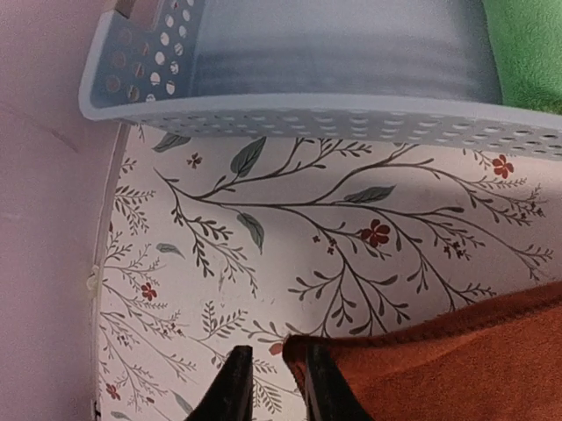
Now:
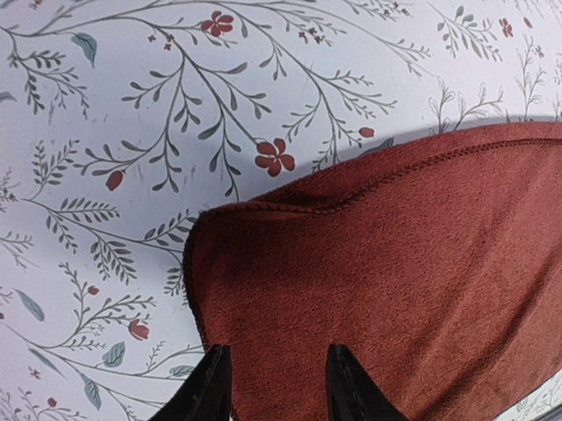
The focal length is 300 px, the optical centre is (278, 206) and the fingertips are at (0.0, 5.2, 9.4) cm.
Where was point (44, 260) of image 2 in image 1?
[203, 382]
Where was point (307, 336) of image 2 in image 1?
out of view
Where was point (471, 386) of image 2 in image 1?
out of view
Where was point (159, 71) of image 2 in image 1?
[322, 273]
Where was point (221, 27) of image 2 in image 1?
[379, 238]
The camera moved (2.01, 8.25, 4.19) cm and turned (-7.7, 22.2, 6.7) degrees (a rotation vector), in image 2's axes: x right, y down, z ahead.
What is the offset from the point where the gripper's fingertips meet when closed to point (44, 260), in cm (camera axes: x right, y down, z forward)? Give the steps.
Same point in image 1: (203, 382)
Lens distortion: too large to triangulate
Depth by eye ≈ 12.9 cm
Right of the camera ≈ -12.9 cm
Down from the camera ≈ 3.0 cm
From the fingertips = (right, down, depth) − fingertips = (-12.9, 3.0, 12.9) − (0.0, 5.2, 9.4) = (-12.9, -2.2, 3.5) cm
Is that point where the fingertips would close? no
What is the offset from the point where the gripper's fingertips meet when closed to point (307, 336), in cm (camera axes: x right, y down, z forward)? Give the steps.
Same point in image 1: out of view, so can't triangulate
Depth by eye ≈ 14.9 cm
Right of the camera ≈ 1.6 cm
Down from the camera ≈ 6.9 cm
From the fingertips = (right, down, depth) − fingertips = (1.6, 6.9, 14.9) − (0.0, 5.2, 9.4) = (1.6, 1.7, 5.5) cm
Is that point where the fingertips would close? no
